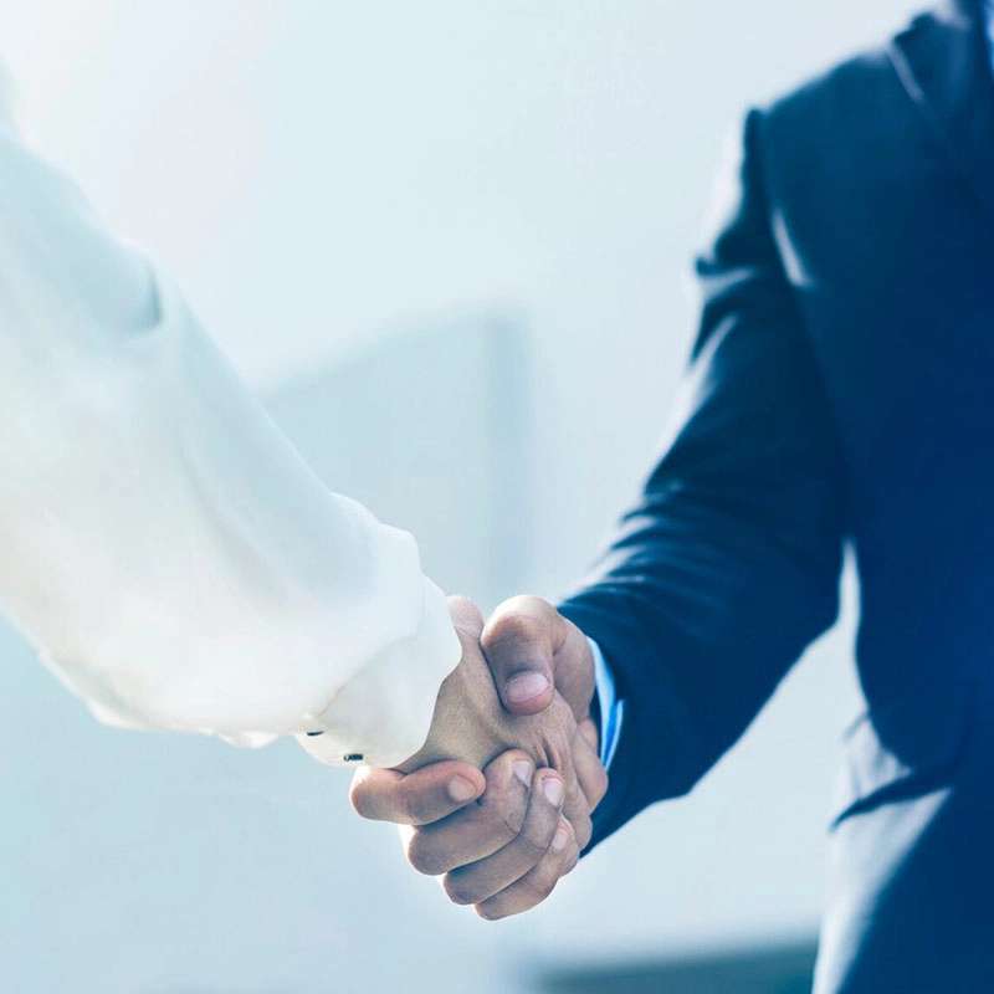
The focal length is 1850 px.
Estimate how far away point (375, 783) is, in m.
0.86
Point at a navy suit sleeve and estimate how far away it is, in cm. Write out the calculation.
Pixel: (721, 524)
Edge pixels: (661, 798), (761, 117)
Apparent size = √((761 - 661)² + (798 - 117)²) = 688 px
Actual size ≈ 41.0 cm
Distance from the camera = focal length · actual size / apparent size = 1850 · 41.0 / 688 = 110.2 cm
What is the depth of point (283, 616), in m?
0.72
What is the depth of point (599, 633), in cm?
99.1
